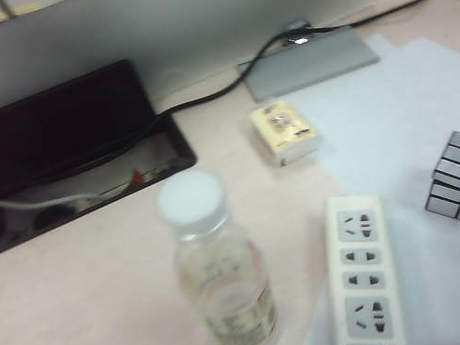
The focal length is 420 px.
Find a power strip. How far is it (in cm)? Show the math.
Pixel: (365, 295)
Edge pixels: (332, 309), (400, 303)
Size in the image = sqrt((400 - 332)**2 + (309 - 303)**2) = 68 px
Real size ~ 5.4 cm
Depth = focal length * real size / size in the image = 420 * 5.4 / 68 = 33.4 cm
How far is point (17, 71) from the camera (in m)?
0.50
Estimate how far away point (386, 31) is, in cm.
63.0
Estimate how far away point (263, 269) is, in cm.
29.5
